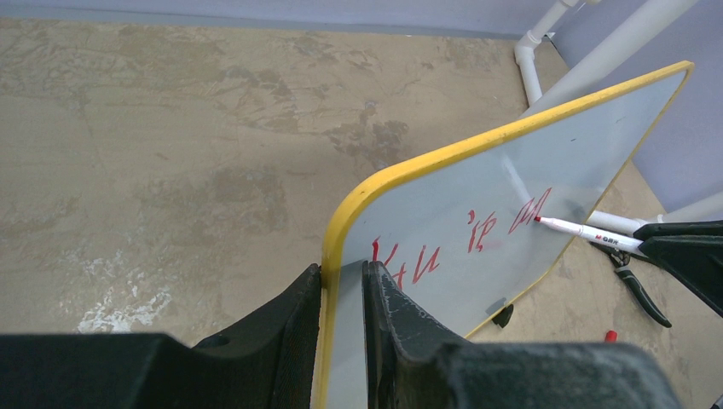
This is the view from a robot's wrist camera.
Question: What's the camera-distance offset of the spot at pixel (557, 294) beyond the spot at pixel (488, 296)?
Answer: about 0.173 metres

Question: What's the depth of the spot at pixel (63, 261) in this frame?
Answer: about 0.300 metres

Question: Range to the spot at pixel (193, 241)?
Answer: about 0.345 metres

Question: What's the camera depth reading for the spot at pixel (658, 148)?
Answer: about 0.728 metres

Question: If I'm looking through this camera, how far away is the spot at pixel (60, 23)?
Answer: about 0.393 metres

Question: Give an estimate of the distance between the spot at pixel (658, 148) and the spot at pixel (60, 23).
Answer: about 0.981 metres

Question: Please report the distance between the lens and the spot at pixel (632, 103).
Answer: about 0.247 metres

